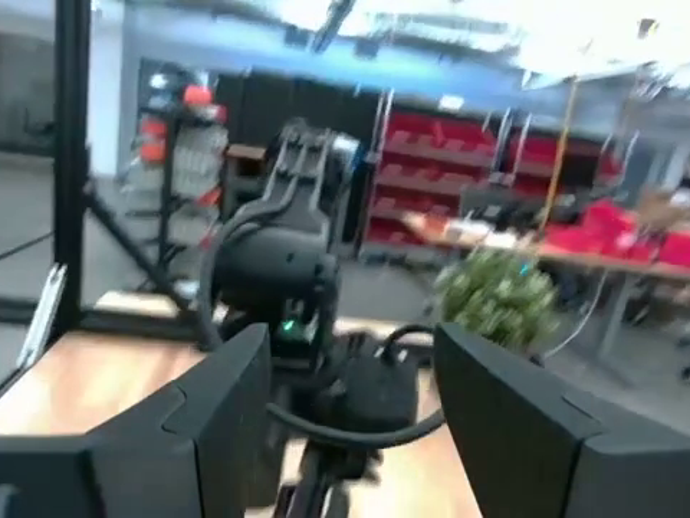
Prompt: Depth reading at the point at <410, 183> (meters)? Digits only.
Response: 3.52

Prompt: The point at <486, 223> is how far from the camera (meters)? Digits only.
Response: 2.44

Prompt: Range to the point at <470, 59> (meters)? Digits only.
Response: 3.85

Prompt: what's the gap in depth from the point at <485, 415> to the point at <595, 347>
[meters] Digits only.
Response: 2.55

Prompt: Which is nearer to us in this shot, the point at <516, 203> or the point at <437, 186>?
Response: point at <516, 203>

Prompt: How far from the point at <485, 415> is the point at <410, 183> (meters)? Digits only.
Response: 3.52

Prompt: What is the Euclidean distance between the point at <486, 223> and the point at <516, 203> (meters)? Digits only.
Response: 0.21

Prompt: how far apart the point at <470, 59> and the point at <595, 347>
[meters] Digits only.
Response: 2.45

